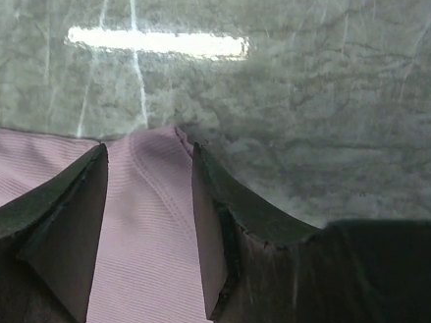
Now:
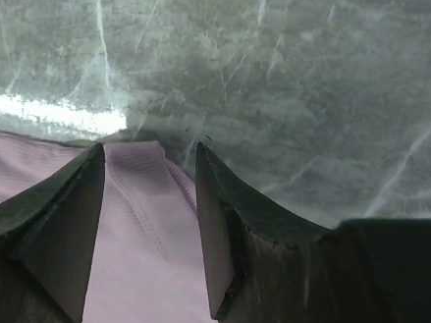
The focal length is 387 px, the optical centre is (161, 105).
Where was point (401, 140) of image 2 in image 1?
out of view
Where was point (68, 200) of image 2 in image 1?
on the gripper
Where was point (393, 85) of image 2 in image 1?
out of view
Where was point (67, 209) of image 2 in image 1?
on the gripper
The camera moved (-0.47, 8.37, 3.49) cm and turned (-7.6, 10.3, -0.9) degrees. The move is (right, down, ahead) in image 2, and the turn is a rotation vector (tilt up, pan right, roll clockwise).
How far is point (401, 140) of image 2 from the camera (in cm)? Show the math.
Match in image 1: out of view, so can't triangulate
Estimated depth ≈ 14.8 cm
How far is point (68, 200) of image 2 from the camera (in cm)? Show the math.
Match in image 1: it moves with the camera, so can't triangulate
Estimated depth ≈ 9.5 cm
